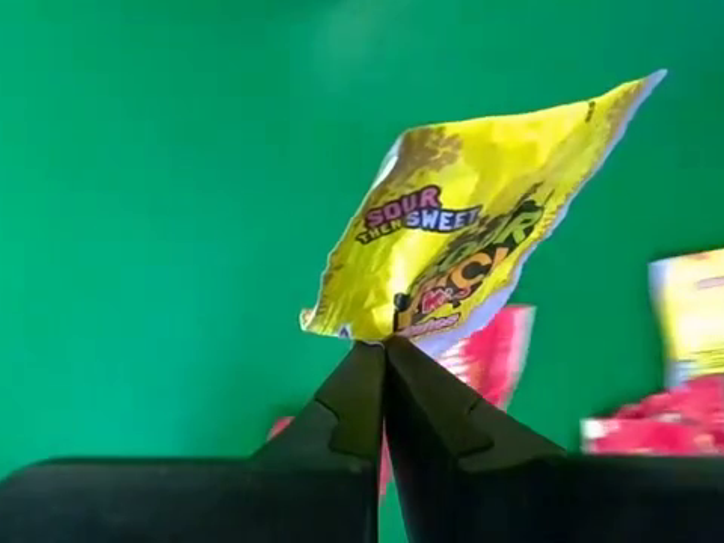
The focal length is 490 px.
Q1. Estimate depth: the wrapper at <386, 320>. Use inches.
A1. Around 4.2 in.

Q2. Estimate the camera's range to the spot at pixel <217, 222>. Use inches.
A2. Around 8.4 in.

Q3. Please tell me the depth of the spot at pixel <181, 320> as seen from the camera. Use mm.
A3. Around 225 mm.

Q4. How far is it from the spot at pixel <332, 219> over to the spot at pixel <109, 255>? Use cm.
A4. Around 10.0 cm.

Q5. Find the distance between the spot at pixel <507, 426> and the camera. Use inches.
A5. Around 2.6 in.

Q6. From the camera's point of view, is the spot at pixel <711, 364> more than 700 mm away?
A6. Nope.

